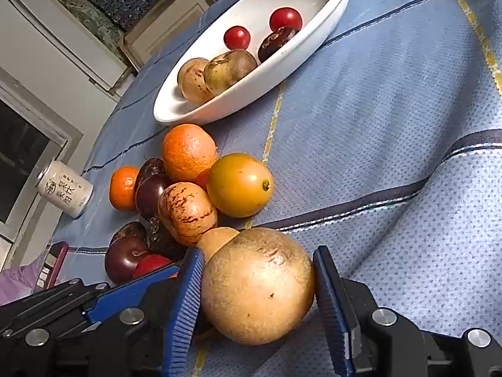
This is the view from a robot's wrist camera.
1. Width of the yellow-orange round fruit at pixel (241, 185) greater than 0.02 m?
(A) Yes
(B) No
A
2. distance camera the yellow-orange round fruit at pixel (241, 185)
(A) 0.179 m
(B) 0.755 m
(C) 0.087 m
(D) 0.367 m
A
